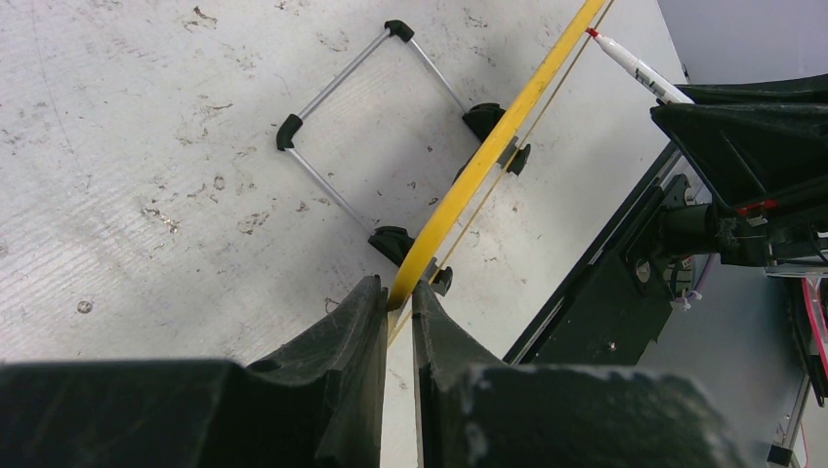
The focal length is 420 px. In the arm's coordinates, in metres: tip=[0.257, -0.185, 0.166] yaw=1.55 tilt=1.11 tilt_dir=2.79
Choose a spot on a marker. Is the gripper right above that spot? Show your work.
Marker: at (662, 88)
Spot straight below the gripper: (274, 287)
Gap right in the picture ~ 0.186 m
Gap up in the picture ~ 0.126 m
Picture right, in the arm's axes = (cos(yaw), sin(yaw)) = (cos(1.55), sin(1.55)) = (0.021, 1.000)
Picture up, in the arm's axes = (-sin(yaw), cos(yaw)) = (-1.000, 0.021)
Move = gap right * picture right + gap up * picture up = 0.186 * (0.021, 1.000) + 0.126 * (-1.000, 0.021) = (-0.122, 0.189) m
Target = tip + move = (0.257, -0.185) + (-0.122, 0.189) = (0.135, 0.004) m
Length of the move = sqrt((-0.122)**2 + 0.189**2) = 0.225 m
Lined up (within 0.02 m)? 0.225 >= 0.02, so no
